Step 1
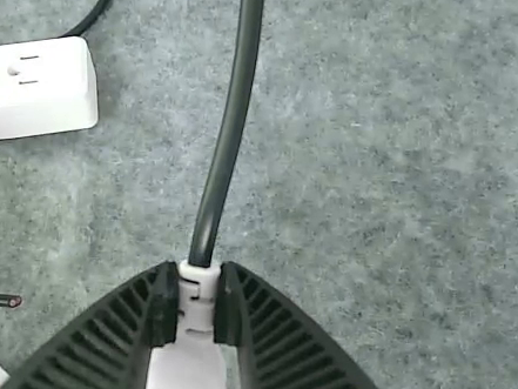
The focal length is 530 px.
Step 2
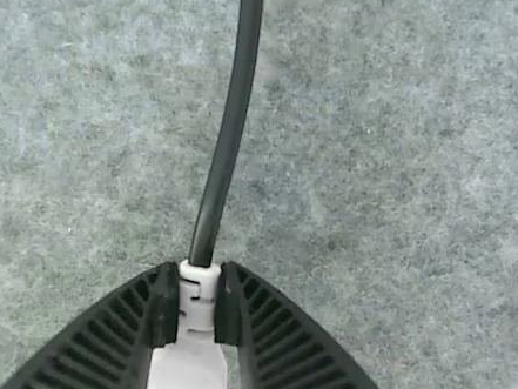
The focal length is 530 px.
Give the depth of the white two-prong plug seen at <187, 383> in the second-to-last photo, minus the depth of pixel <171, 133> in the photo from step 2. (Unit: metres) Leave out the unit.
-0.052
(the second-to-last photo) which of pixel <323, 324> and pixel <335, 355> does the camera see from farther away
pixel <323, 324>
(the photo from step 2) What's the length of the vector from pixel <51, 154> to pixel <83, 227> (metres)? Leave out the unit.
0.026
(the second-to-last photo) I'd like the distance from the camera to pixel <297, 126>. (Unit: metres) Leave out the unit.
0.206
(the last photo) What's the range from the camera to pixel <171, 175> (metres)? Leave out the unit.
0.172
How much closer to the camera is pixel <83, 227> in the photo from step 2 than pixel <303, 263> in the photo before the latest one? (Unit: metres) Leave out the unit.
0.031
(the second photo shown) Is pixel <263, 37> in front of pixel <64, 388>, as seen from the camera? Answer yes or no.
no
